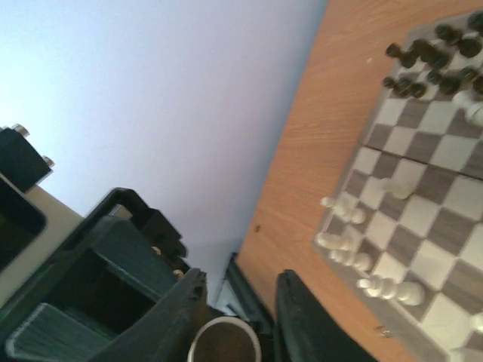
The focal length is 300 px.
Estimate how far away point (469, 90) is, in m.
0.246
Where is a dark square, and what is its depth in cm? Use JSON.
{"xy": [450, 231], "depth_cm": 22.5}
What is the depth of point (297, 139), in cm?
57.3
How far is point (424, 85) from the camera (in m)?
0.287
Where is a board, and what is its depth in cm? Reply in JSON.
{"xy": [423, 239], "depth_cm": 24.4}
